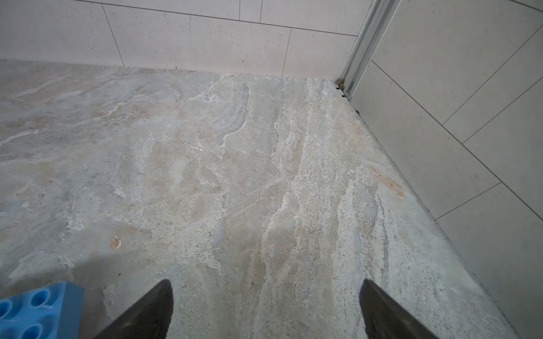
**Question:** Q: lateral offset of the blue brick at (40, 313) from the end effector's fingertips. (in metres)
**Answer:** Close to 0.126 m left.

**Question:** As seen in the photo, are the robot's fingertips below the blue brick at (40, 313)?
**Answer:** No.

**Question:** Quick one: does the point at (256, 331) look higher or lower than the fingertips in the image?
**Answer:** In the image, the point at (256, 331) appears lower than the fingertips.

